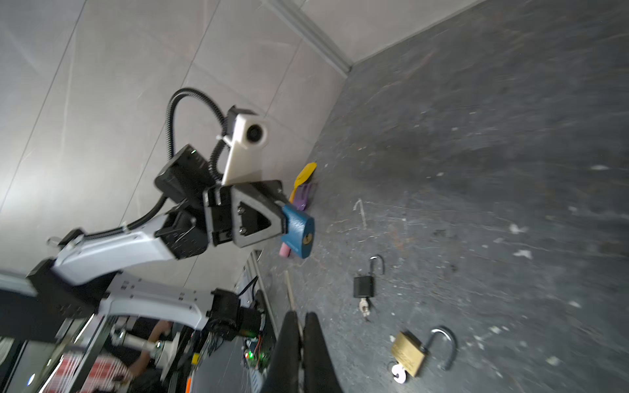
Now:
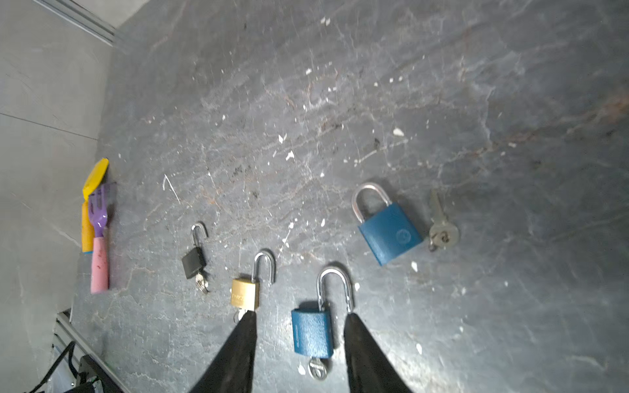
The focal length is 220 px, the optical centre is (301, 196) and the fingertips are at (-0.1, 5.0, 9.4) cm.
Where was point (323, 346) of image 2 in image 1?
out of view
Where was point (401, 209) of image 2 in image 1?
out of view
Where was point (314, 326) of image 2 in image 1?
out of view
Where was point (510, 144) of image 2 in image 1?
out of view
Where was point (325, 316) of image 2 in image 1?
out of view
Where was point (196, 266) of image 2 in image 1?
[365, 292]
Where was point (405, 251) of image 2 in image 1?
out of view
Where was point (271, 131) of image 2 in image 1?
[503, 214]
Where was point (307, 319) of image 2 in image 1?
out of view
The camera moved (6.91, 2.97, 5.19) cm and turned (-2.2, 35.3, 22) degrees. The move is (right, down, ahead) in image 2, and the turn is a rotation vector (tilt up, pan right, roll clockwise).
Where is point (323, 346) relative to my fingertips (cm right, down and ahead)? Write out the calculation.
Same point in image 1: out of view, so can't triangulate
Depth by eye ≈ 19.1 cm
Right of the camera ≈ 2.0 cm
Down from the camera ≈ 12.2 cm
From the fingertips = (right, down, depth) - fingertips = (2.0, 12.2, 19.1) - (-0.1, 5.0, 9.4) = (2.1, 7.2, 9.7) cm
If I closed now, would that point be between the fingertips? no
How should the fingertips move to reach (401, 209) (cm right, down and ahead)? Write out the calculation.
Same point in image 1: out of view, so can't triangulate
Depth by eye ≈ 17.3 cm
Right of the camera = (x - centre x) × depth / focal length = (401 - 301) × 17.3 / 220 = 7.9 cm
Down from the camera = (y - centre y) × depth / focal length = (209 - 196) × 17.3 / 220 = 1.0 cm
From the fingertips = (right, down, depth) - fingertips = (7.9, 1.0, 17.3) - (-0.1, 5.0, 9.4) = (8.0, -4.0, 7.9) cm
If I closed now, would that point be between the fingertips? no
